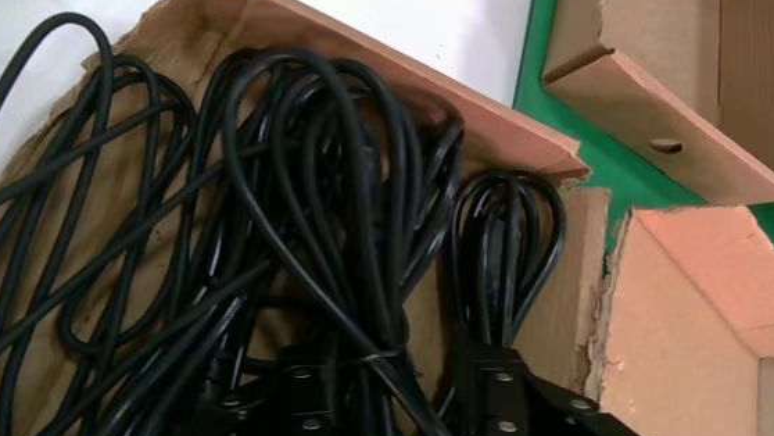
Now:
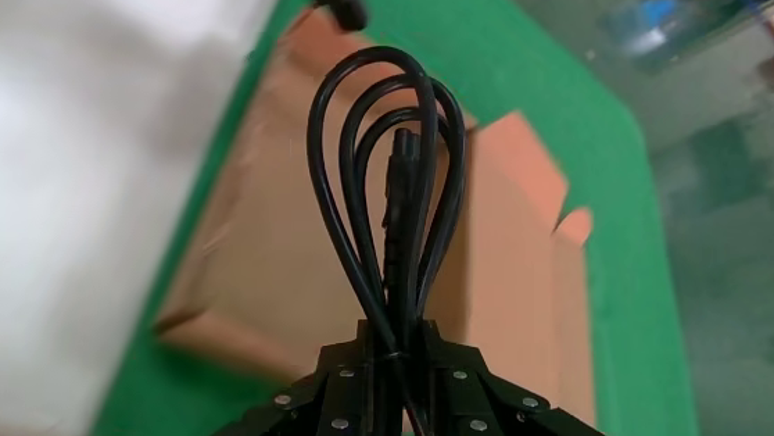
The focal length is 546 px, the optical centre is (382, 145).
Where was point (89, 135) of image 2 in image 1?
out of view
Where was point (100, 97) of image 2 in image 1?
out of view
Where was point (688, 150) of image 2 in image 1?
out of view
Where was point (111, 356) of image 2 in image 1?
[504, 103]
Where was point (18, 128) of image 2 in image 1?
out of view
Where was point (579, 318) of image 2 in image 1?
out of view
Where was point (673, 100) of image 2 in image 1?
out of view
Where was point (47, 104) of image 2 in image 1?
out of view
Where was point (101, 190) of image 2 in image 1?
out of view
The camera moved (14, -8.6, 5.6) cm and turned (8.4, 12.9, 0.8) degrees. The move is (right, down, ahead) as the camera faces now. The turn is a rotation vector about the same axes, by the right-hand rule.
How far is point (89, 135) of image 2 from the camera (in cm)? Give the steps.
Same point in image 1: out of view, so can't triangulate
Depth ≈ 32.7 cm
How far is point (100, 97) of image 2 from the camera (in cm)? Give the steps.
Same point in image 1: out of view, so can't triangulate
Depth ≈ 34.2 cm
